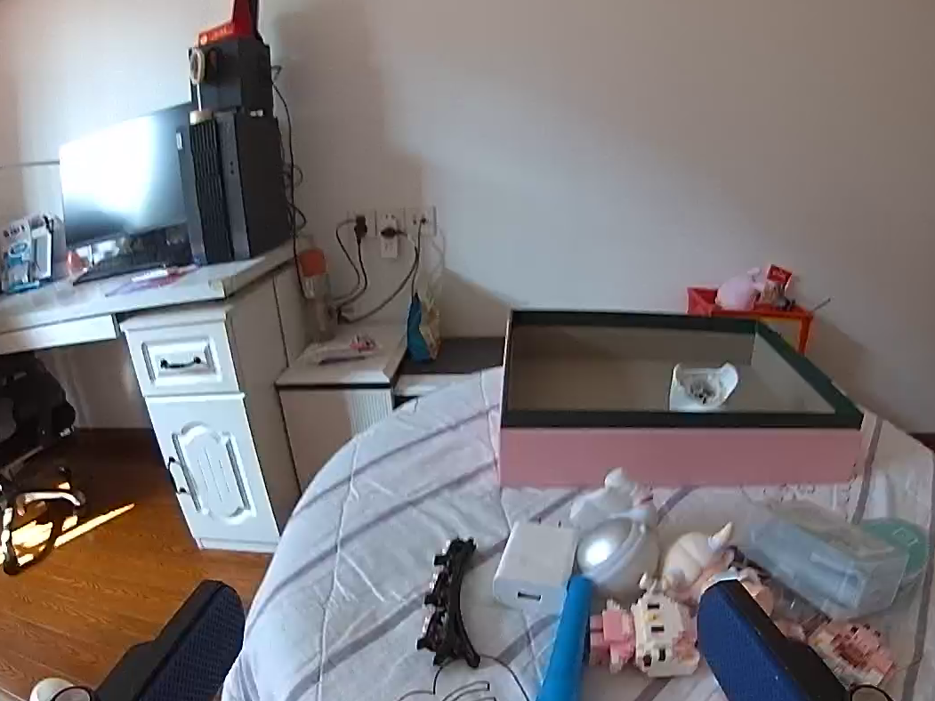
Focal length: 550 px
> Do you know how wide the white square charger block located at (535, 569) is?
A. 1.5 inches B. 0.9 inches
A.
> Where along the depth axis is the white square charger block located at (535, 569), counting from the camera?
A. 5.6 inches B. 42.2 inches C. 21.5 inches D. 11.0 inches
D.
